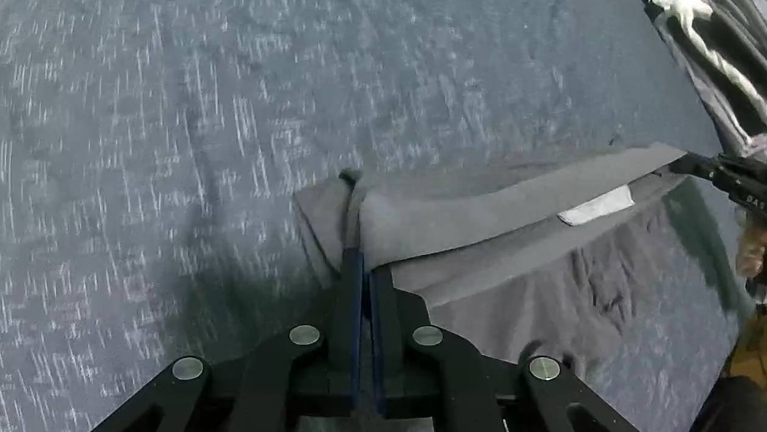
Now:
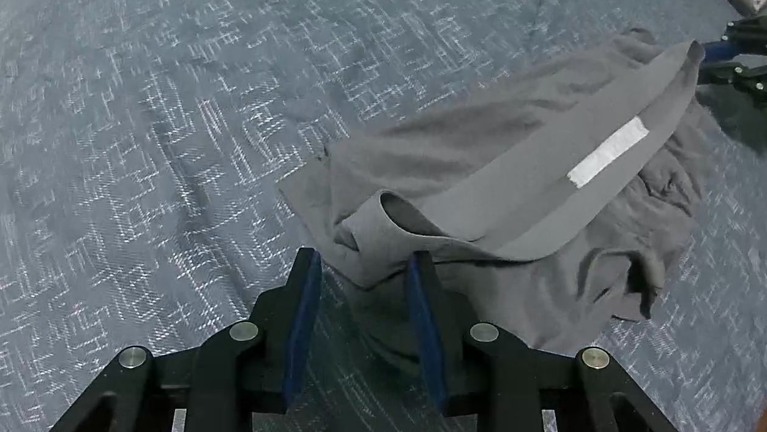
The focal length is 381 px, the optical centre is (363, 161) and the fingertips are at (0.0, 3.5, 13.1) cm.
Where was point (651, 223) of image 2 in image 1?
[587, 331]
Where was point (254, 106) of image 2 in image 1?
[286, 123]
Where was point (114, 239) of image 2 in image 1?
[119, 214]
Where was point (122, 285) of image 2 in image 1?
[117, 262]
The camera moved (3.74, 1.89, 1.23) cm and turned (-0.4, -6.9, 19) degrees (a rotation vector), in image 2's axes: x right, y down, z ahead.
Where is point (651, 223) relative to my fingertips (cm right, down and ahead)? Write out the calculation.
Match in image 1: (587, 331)
Lens distortion: too large to triangulate
Estimated depth ≈ 18.1 cm
Right of the camera ≈ 17.5 cm
Down from the camera ≈ 3.8 cm
Offset = (right, down, depth) − fingertips = (17.5, 3.8, 18.1) − (0.0, 3.5, 13.1) = (17.5, 0.3, 5.0) cm
Is that point where the fingertips would close? no
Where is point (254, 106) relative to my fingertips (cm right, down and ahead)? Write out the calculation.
Match in image 1: (286, 123)
Lens distortion: small
With the camera's turn undone = (286, 123) rotated by (0.4, 6.9, -19) degrees = (324, 140)
Shift in x = 324 − 254 = 70 px
Pixels from centre = 324 − 363 = -39 px
Depth = (focal length × move right − pixels from centre × move ahead) / shift = (381 × 3.74 − (-39) × 1.23) / 70 = (1424.94 − (-47.97)) / 70 = 1472.91 / 70 = 21.0 cm
Right of the camera ≈ -6.3 cm
Down from the camera ≈ -3.2 cm
Offset = (right, down, depth) − fingertips = (-6.3, -3.2, 21.0) − (0.0, 3.5, 13.1) = (-6.3, -6.7, 7.9) cm
Is that point where the fingertips would close? no
